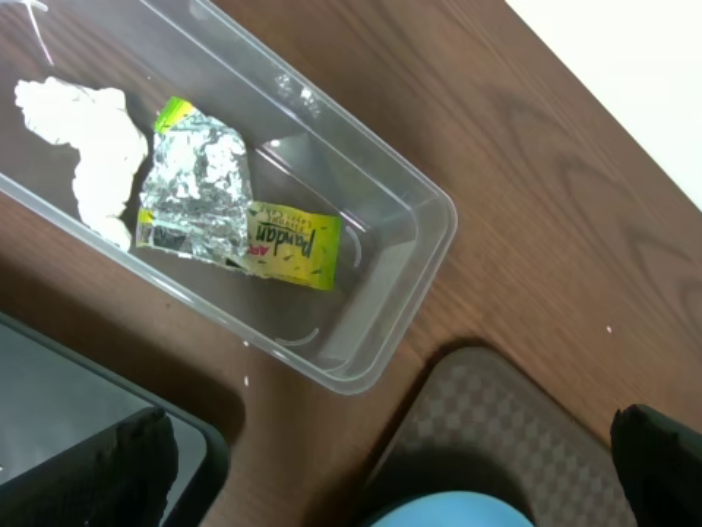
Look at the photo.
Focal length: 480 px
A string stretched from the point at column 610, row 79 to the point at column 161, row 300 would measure 0.465 m.
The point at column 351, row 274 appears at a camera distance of 0.359 m.
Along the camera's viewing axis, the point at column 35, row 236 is 0.297 m out.
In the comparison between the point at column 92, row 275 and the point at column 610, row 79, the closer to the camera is the point at column 92, row 275.
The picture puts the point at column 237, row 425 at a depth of 0.317 m.
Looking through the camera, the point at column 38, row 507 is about 0.065 m away.
